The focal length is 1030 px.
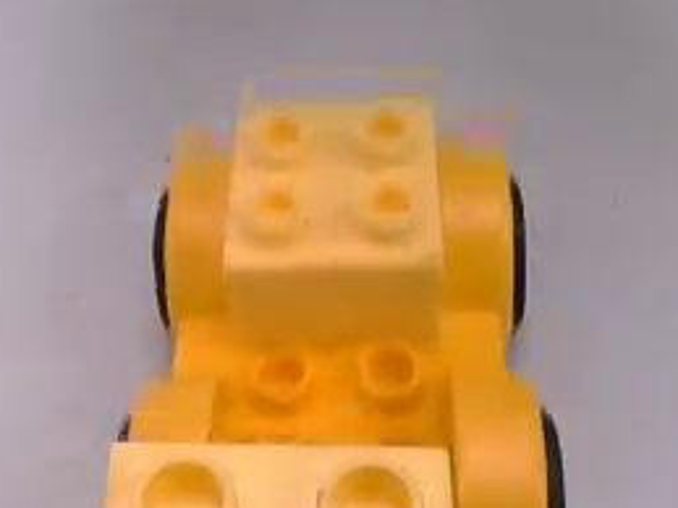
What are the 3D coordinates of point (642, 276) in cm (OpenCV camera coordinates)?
(5.6, 0.4, 19.3)

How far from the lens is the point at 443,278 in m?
0.150

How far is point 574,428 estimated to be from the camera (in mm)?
171

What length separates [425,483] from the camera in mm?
94

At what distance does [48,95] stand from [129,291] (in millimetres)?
67

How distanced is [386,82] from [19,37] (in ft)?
0.303

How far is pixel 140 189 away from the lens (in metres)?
0.214

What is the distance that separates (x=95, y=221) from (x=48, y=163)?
0.073ft

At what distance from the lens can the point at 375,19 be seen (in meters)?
0.252

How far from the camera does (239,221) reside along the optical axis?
5.99 inches

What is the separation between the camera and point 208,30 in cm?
25.1

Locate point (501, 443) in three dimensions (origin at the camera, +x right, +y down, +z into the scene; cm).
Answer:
(2.1, 2.5, 13.4)

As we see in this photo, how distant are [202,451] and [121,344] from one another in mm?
95

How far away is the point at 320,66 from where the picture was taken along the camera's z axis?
0.788 ft

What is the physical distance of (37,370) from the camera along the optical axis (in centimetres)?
18.2

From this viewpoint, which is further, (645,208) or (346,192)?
(645,208)

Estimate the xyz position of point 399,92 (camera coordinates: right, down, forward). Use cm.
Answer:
(1.3, -3.5, 23.2)

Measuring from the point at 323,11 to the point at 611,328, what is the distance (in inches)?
4.45
